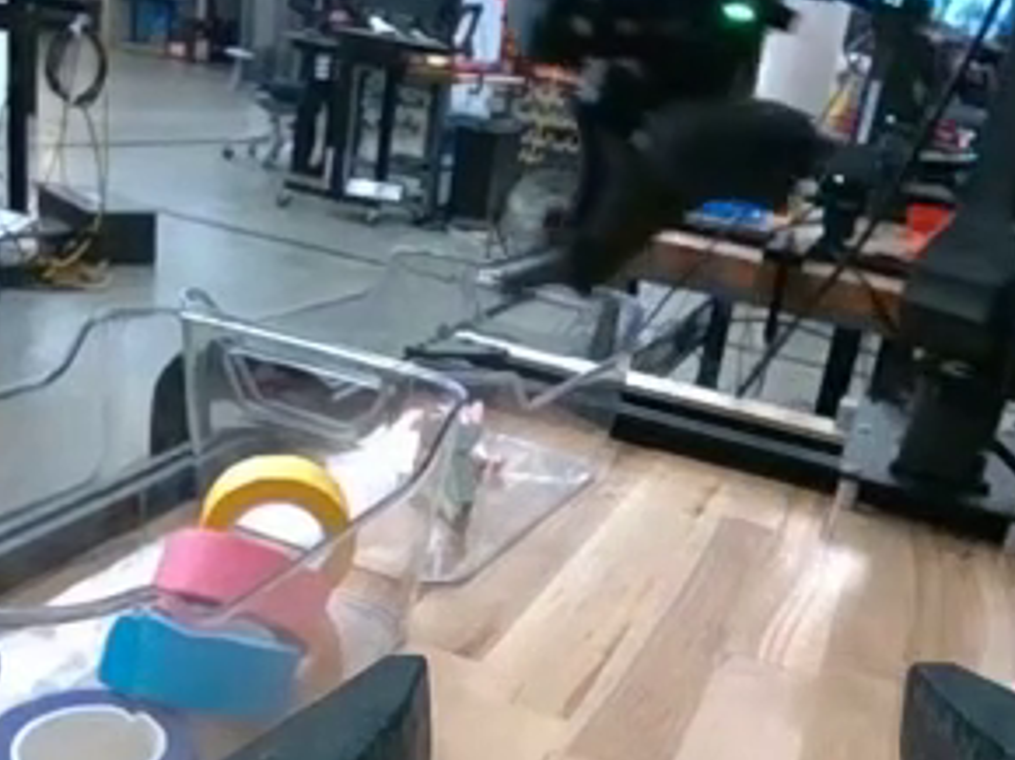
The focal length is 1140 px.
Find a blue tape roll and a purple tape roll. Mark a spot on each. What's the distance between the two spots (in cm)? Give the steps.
Blue tape roll: at (187, 667), depth ~ 36.2 cm
Purple tape roll: at (92, 754), depth ~ 33.3 cm
Difference in the image plane ~ 2.9 cm
Depth difference = 36.2 - 33.3 = 2.9 cm
Distance = sqrt(difference in the image plane**2 + depth difference**2) = sqrt(2.9**2 + 2.9**2) = 4.1 cm
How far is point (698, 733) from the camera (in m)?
0.453
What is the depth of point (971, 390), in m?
0.715
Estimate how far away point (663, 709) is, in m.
0.466
